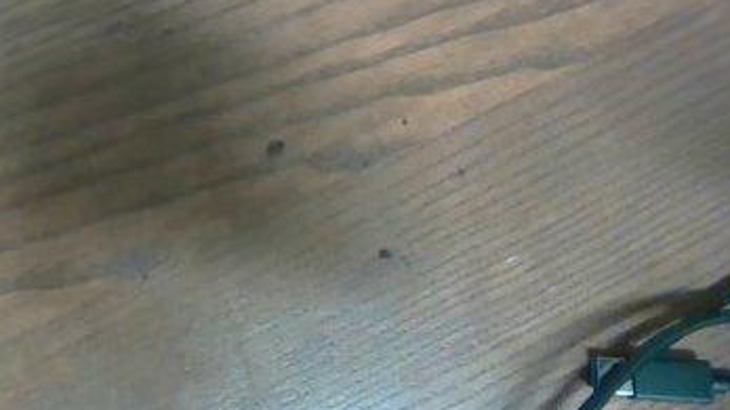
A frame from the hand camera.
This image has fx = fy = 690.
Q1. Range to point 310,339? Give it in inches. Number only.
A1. 9.3

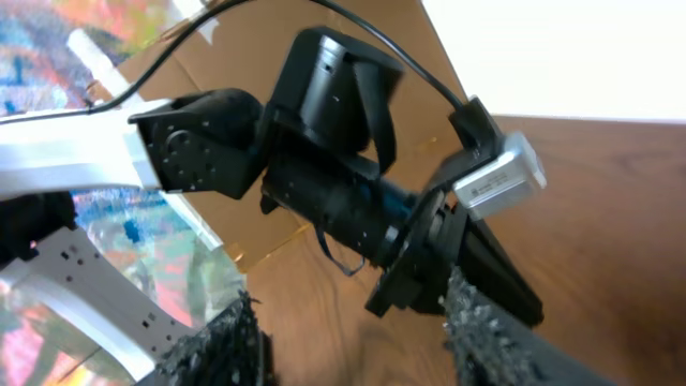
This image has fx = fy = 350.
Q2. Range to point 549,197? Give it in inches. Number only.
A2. 21.4

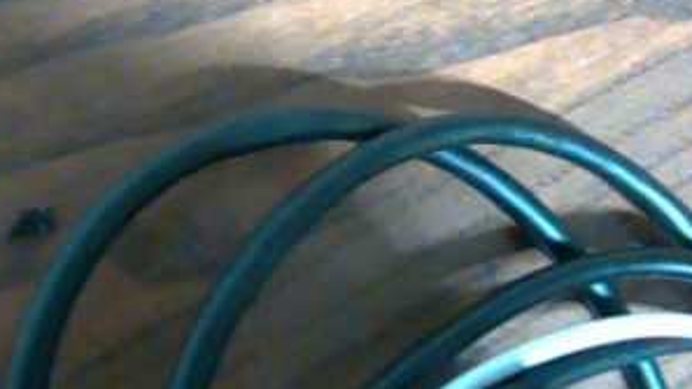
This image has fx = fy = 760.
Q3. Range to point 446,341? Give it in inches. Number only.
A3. 4.2

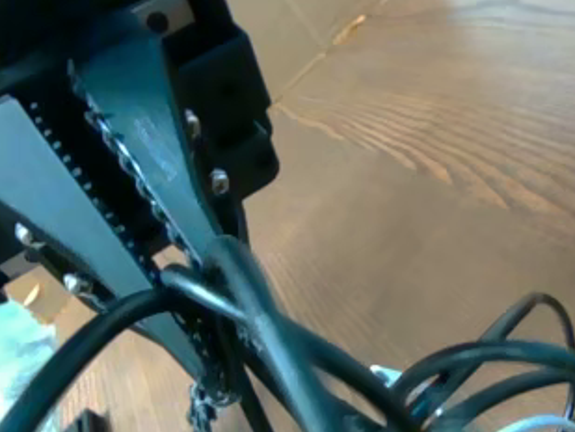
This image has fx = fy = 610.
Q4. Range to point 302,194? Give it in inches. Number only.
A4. 26.8

